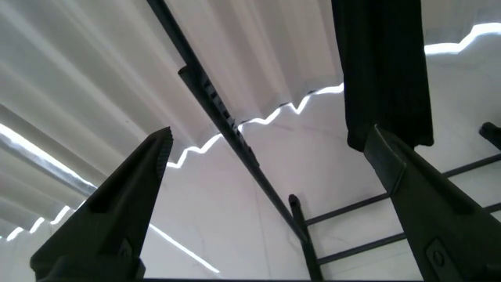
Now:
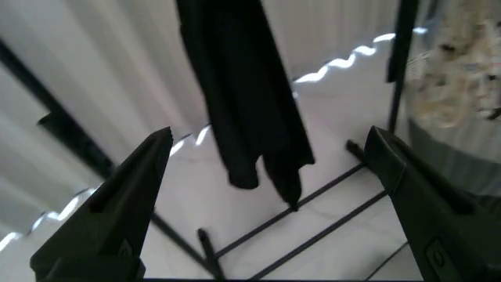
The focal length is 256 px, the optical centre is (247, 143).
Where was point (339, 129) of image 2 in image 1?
[474, 112]
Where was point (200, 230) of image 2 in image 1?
[291, 196]
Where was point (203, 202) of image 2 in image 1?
[297, 170]
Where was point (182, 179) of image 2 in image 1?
[277, 145]
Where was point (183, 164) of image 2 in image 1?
[280, 130]
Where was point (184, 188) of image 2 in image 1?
[279, 154]
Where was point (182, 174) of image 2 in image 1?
[277, 140]
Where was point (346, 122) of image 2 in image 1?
[486, 102]
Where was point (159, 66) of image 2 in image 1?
[268, 30]
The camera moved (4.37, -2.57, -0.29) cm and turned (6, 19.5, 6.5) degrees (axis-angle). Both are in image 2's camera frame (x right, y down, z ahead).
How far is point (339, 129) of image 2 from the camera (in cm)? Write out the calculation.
In image 1: (474, 112)
Lens distortion: small
Without the rotation = (474, 112) rotated by (-6, -19.5, -6.5) degrees = (347, 126)
Parallax in x = 347 - 339 = 8 px, too small to triangulate
Depth ≈ 120.8 cm
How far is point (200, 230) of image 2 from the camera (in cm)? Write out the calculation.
In image 1: (291, 196)
Lens distortion: small
Without the rotation = (291, 196) rotated by (-6, -19.5, -6.5) degrees = (211, 224)
Parallax in x = 211 - 200 = 11 px
Pixels from centre = 211 - 247 = -36 px
Depth = (focal length * move right - pixels from centre * move ahead) / parallax = (256 * 4.37 - (-36) * (-0.29)) / 11 = (1118.72 - 10.44) / 11 = 1108.28 / 11 = 100.8 cm
